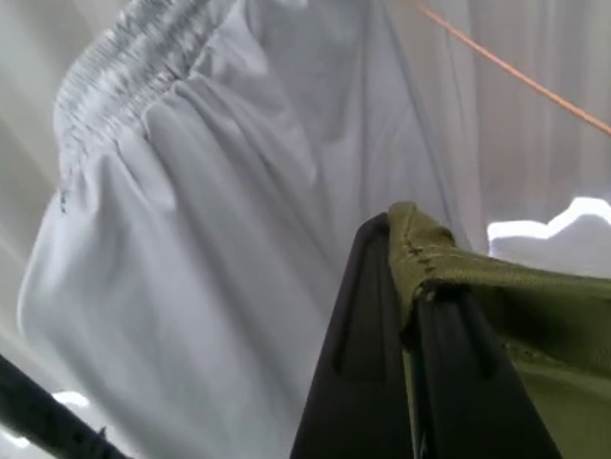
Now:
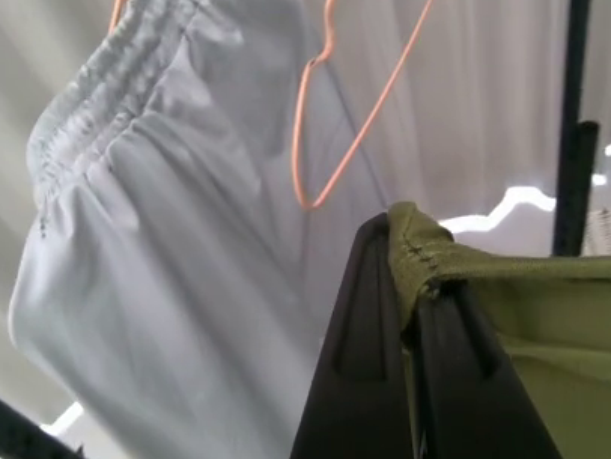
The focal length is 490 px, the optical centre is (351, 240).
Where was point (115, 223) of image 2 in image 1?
[148, 201]
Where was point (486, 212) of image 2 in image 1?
[546, 221]
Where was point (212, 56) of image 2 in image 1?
[272, 18]
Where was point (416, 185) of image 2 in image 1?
[472, 187]
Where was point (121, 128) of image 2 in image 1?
[161, 90]
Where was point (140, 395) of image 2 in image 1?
[164, 402]
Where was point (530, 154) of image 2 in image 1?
[602, 163]
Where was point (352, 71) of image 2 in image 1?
[418, 64]
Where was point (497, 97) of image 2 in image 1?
[571, 100]
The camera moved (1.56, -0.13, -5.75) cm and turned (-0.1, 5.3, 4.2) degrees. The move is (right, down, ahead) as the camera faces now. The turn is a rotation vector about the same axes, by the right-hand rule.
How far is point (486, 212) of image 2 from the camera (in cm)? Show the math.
In image 1: (546, 221)
Lens distortion: small
With the camera's turn undone = (546, 221) rotated by (0.1, -5.3, -4.2) degrees = (493, 209)
Parallax in x = 493 − 486 = 7 px, too small to triangulate
Estimated depth ≈ 150.8 cm
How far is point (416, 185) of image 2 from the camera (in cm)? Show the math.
In image 1: (472, 187)
Lens distortion: small
With the camera's turn undone = (472, 187) rotated by (0.1, -5.3, -4.2) degrees = (421, 180)
Parallax in x = 421 − 416 = 5 px, too small to triangulate
Estimated depth ≈ 128.9 cm
